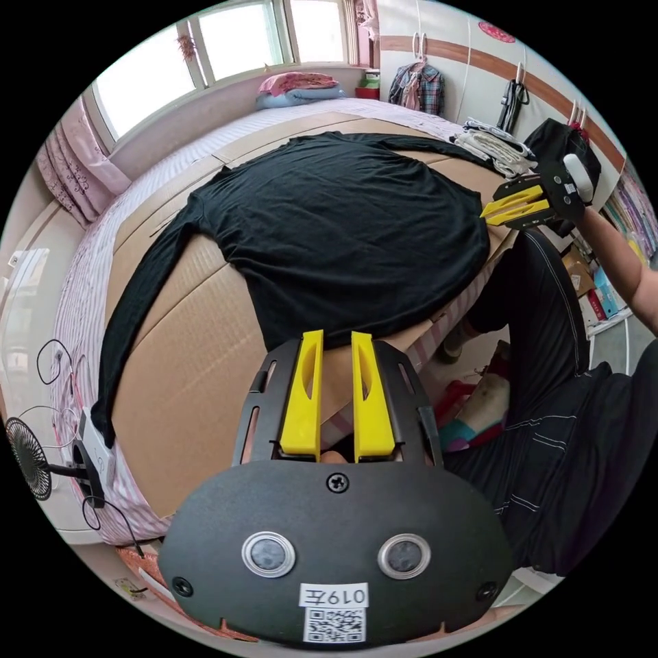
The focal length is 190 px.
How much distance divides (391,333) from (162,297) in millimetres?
450

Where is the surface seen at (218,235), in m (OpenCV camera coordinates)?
(-0.235, -0.205, 0.329)

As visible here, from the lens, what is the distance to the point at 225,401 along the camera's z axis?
240mm

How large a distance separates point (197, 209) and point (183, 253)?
0.601 feet

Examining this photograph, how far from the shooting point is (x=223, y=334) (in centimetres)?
27.2

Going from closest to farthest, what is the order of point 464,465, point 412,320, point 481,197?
point 412,320 < point 464,465 < point 481,197

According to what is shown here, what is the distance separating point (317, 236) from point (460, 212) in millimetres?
337

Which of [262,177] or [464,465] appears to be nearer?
[464,465]

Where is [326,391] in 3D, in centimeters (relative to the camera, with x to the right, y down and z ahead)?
(-0.7, 7.2, 24.1)

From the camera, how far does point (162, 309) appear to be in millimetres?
300

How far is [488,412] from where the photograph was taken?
0.440 metres

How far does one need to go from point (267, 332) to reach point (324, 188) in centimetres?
35.8

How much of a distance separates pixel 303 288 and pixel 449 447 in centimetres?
57.2

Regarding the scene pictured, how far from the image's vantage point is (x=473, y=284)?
0.348 m

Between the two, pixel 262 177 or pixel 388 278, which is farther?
pixel 262 177

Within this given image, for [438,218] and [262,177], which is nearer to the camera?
[438,218]

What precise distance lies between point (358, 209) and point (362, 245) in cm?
10.4

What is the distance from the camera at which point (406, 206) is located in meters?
0.341

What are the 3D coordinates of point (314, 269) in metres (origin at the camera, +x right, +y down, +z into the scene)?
(-0.028, -0.101, 0.292)

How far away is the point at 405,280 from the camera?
28.3 centimetres

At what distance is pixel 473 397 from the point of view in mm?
507

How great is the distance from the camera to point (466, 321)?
2.457ft

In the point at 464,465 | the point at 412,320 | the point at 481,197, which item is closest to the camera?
the point at 412,320
